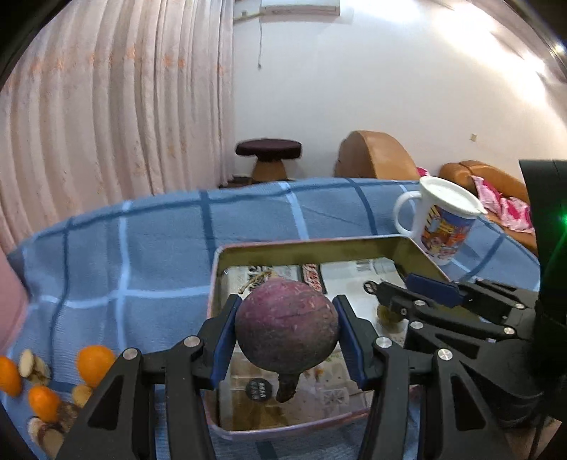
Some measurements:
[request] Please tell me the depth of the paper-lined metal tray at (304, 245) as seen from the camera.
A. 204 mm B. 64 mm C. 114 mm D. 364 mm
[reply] A. 204 mm
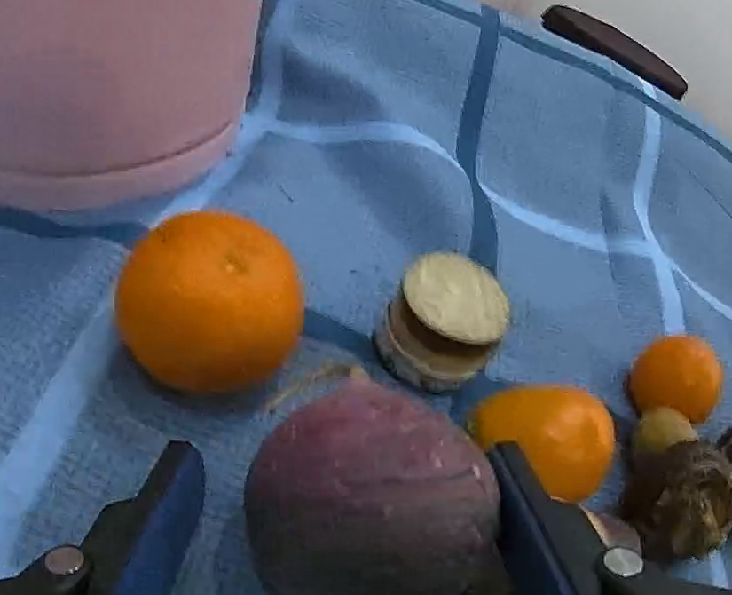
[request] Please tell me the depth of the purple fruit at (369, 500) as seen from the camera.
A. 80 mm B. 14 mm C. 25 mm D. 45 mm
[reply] A. 80 mm
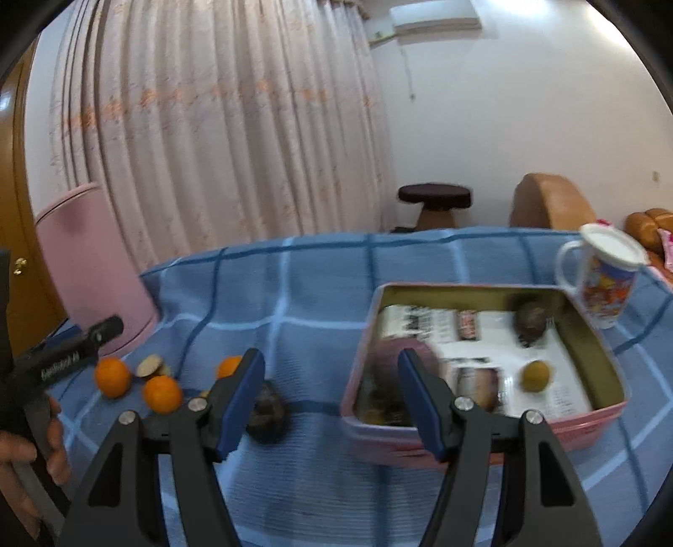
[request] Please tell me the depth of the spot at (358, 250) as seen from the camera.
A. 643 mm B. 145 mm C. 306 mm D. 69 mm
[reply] C. 306 mm
